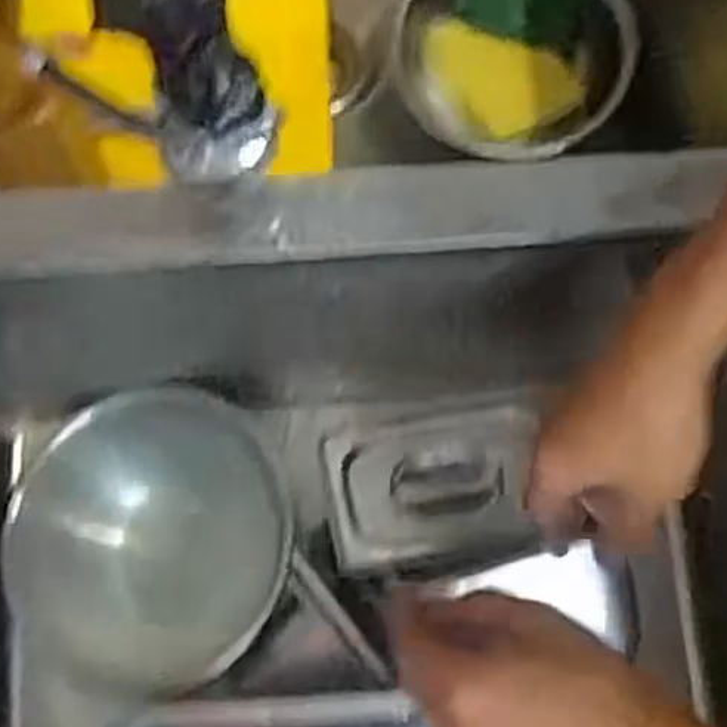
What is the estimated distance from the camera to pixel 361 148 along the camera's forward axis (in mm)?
856

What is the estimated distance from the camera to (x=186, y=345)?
0.709 metres

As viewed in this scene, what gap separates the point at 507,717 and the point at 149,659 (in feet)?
1.065

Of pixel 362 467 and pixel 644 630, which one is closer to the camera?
pixel 644 630

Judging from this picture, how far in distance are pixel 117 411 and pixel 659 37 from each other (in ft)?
2.003

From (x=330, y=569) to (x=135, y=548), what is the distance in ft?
0.464

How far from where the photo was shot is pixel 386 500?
728mm

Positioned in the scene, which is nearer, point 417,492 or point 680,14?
point 417,492

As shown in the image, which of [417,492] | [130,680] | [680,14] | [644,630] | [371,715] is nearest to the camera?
[644,630]

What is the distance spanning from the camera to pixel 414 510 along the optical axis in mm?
727

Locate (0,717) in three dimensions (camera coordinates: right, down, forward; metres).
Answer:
(-0.245, 0.239, 0.677)

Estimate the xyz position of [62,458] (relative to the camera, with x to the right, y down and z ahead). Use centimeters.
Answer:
(-20.1, 6.4, 67.3)

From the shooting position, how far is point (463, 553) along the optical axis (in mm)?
714

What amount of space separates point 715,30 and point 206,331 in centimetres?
57.0

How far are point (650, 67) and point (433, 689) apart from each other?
27.66 inches

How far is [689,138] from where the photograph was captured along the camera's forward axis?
38.08 inches

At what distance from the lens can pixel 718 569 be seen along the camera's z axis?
506mm

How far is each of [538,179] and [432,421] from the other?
30.4 centimetres

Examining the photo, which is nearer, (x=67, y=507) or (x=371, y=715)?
(x=371, y=715)

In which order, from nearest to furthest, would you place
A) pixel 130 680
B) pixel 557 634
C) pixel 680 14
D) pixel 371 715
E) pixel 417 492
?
pixel 557 634 → pixel 371 715 → pixel 130 680 → pixel 417 492 → pixel 680 14

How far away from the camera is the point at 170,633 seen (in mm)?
680

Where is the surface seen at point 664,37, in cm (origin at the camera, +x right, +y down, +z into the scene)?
(27.5, -29.9, 95.4)

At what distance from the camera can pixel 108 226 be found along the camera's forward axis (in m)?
0.468
